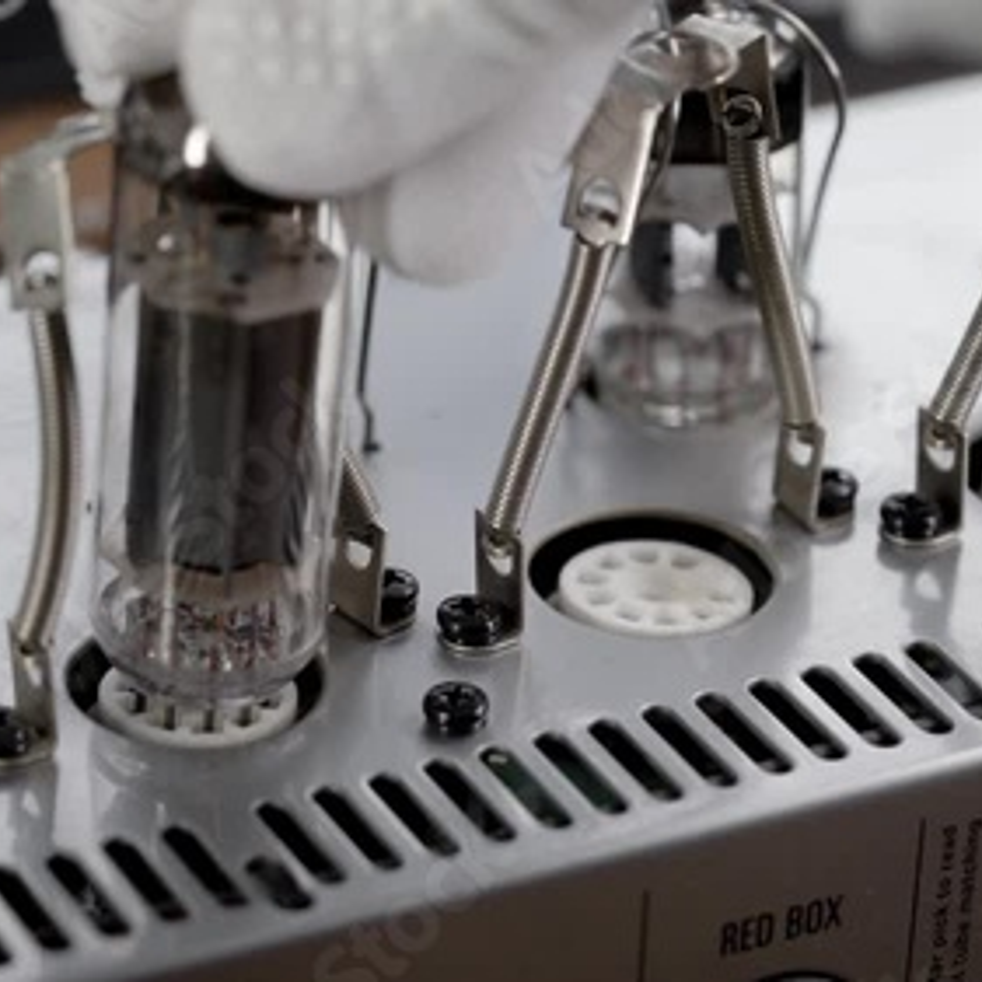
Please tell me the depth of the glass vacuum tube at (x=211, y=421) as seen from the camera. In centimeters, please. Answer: Estimated at 50.7 cm.
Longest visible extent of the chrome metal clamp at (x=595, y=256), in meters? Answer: Around 0.067 m long.
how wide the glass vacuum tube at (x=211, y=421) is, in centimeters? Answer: Close to 2.2 cm.
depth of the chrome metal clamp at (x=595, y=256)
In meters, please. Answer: It's about 0.533 m away.
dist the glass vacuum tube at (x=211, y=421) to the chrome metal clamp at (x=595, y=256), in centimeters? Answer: Just about 4.9 cm.
